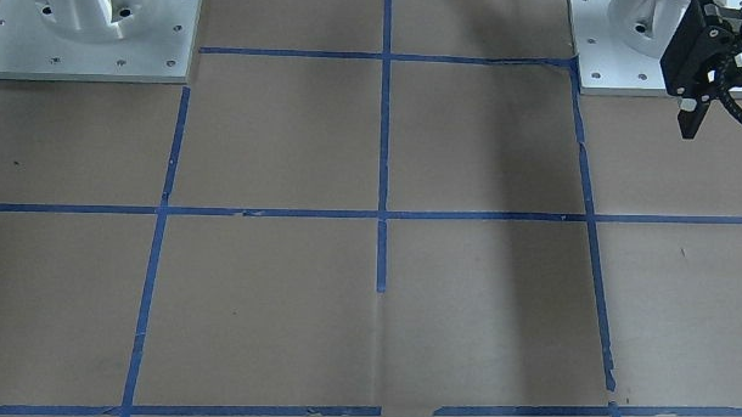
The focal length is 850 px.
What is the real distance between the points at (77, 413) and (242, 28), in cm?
54.4
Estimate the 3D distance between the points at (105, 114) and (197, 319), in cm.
31.5
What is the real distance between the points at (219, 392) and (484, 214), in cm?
35.4
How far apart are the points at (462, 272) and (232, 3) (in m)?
0.513
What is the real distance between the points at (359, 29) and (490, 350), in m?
0.481
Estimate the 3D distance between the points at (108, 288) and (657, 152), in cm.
65.5
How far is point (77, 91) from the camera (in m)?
1.039
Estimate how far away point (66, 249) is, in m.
0.929
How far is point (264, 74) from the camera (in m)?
1.066
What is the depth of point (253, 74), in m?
1.062
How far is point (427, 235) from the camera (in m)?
0.952
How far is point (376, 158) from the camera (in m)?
1.009
